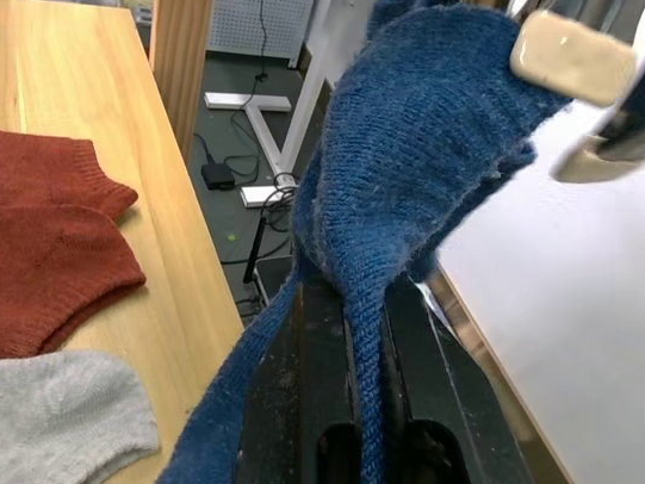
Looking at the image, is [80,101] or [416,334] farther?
[80,101]

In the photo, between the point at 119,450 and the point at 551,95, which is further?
the point at 119,450

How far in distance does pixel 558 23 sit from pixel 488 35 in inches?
0.48

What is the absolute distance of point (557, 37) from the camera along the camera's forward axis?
7.9 centimetres

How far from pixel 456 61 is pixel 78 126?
331 mm

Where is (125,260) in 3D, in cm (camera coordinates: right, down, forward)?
(-11.3, 1.1, 26.4)

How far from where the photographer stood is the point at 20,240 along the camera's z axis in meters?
0.25

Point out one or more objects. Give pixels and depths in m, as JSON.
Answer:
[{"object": "blue sock", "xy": [405, 149], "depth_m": 0.082}]

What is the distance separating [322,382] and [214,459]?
0.04 meters

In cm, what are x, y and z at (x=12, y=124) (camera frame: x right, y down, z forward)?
(-21.8, -8.3, 31.7)

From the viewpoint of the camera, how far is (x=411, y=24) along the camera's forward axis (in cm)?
8.4

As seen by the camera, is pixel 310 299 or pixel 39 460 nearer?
pixel 310 299

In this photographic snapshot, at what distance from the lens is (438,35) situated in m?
0.08

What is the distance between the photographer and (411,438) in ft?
0.20

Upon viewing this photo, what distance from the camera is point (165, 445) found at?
0.21 m

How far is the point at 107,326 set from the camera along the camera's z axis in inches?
9.58

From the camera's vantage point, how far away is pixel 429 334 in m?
0.07

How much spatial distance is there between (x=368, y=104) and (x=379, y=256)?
2.8 centimetres
